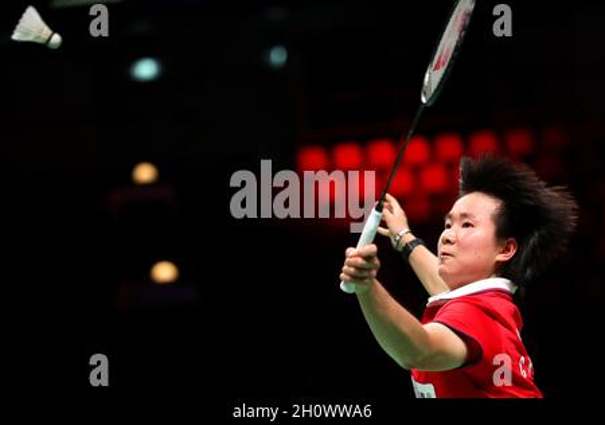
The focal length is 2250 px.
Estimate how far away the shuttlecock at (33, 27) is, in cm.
600.4
